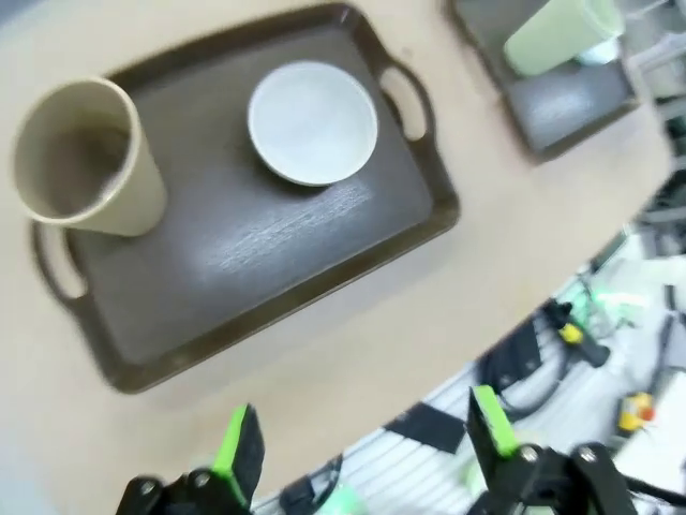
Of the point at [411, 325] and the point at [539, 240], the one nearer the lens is the point at [411, 325].
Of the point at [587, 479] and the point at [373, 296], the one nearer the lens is the point at [587, 479].
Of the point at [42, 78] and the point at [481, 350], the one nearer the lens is the point at [42, 78].
